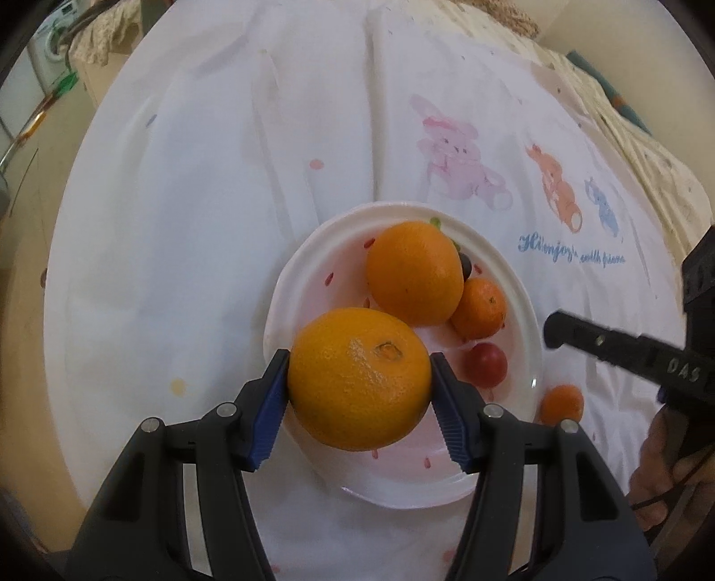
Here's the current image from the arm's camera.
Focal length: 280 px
camera depth of pixel 510,259 (mm): 222
camera depth of pixel 408,489 (mm): 123
camera depth of pixel 379,339 (mm): 98
camera depth of pixel 293,206 (mm): 173
camera depth of pixel 319,386 (mm): 89
camera depth of pixel 434,484 (mm): 129
pixel 546,234 camera distance (mm): 245
